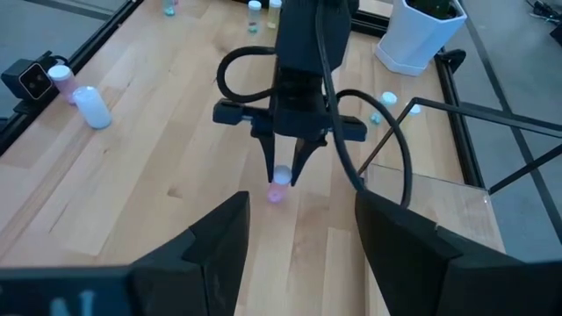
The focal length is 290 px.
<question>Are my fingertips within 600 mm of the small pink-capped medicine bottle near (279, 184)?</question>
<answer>yes</answer>
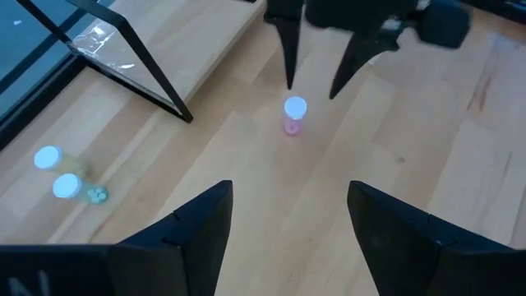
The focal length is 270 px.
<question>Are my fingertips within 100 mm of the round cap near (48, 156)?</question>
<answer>no</answer>
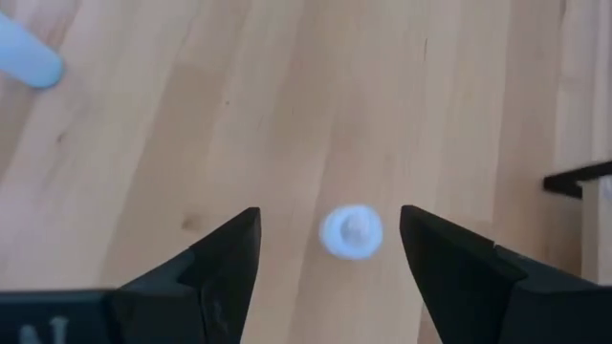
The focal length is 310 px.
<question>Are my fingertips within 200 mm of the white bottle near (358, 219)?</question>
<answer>yes</answer>
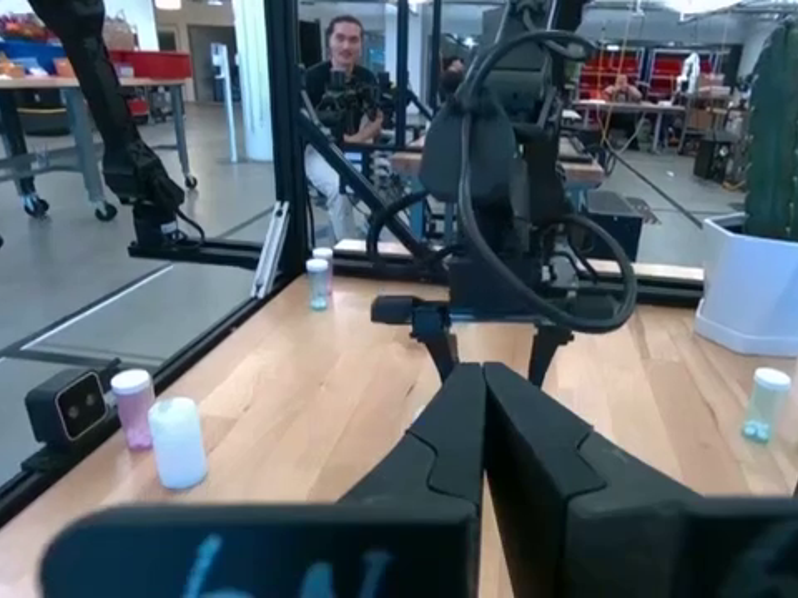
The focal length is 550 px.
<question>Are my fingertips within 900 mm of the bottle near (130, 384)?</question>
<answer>yes</answer>
